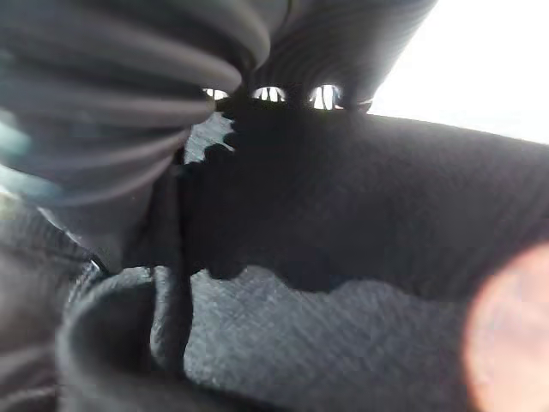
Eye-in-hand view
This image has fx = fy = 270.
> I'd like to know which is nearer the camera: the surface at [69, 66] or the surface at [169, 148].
When the surface at [69, 66] and the surface at [169, 148] are compared by distance to the camera, the closer is the surface at [69, 66].
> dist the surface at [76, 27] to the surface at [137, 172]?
The straight-line distance between the surface at [76, 27] and the surface at [137, 172] is 3.2 cm.
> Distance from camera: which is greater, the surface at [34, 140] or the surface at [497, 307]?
Of the surface at [34, 140] and the surface at [497, 307], the more distant from the viewpoint is the surface at [497, 307].
